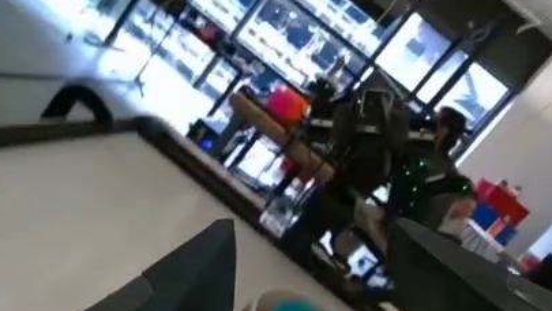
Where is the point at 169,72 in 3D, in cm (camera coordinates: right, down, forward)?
(-92.9, -71.8, 385.4)

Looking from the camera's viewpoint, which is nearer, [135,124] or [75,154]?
[75,154]

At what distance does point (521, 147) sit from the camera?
13.322ft

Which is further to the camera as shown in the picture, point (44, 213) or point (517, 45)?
point (517, 45)

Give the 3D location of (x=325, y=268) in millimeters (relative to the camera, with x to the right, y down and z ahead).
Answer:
(86, 199, 779)

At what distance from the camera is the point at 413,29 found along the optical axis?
394.9 cm

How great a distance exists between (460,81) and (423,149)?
3.865 m

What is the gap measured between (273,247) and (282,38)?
3257mm

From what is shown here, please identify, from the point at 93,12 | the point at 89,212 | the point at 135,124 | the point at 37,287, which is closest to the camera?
the point at 37,287

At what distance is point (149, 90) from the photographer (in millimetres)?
3872

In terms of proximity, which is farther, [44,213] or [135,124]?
[135,124]

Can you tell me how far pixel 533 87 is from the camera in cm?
404.8

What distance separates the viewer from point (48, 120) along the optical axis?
1.897 feet

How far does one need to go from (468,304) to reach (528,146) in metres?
4.598

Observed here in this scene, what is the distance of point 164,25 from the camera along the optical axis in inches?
149.39

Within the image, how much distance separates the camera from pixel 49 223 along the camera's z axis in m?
0.433

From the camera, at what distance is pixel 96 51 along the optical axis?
3.835 metres

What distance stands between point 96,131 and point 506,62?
4.253 meters

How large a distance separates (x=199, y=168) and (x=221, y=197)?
73 millimetres

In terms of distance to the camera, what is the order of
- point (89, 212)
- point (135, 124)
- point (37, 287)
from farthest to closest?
point (135, 124) → point (89, 212) → point (37, 287)

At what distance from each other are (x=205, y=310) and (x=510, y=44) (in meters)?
4.670

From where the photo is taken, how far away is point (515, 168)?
406.4cm

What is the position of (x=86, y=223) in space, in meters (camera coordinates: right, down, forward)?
(-0.206, 0.074, 0.475)
